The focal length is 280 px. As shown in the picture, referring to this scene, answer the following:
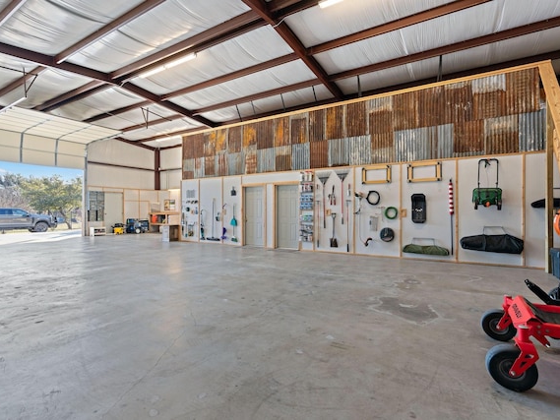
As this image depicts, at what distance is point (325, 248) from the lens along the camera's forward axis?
27.7ft

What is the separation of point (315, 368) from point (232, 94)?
10214mm

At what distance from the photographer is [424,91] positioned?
721 cm

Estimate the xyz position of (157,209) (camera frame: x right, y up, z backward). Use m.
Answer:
(-7.90, 0.06, -18.19)

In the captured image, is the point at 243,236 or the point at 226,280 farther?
the point at 243,236

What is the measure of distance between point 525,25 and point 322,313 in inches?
317

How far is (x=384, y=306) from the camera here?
3.53 metres

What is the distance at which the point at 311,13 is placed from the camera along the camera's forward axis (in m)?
6.24

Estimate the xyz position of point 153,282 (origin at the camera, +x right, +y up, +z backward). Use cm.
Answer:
(-214, -123, -475)

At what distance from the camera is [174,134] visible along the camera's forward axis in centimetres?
1534

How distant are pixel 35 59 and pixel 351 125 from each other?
868 cm

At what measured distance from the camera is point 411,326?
291cm

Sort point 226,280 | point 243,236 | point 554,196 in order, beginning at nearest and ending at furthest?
point 226,280, point 554,196, point 243,236

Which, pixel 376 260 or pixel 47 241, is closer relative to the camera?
pixel 376 260

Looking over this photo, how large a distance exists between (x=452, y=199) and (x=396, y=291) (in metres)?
3.81

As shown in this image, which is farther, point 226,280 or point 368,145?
point 368,145

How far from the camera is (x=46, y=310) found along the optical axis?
11.2 ft

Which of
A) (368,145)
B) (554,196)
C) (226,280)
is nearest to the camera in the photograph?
(226,280)

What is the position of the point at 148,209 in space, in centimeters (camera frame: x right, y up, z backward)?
(-836, 6, -1783)

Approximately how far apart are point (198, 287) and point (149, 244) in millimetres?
7348

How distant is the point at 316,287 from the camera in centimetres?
444

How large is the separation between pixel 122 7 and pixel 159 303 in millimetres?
5976

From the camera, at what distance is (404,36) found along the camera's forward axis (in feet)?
22.6
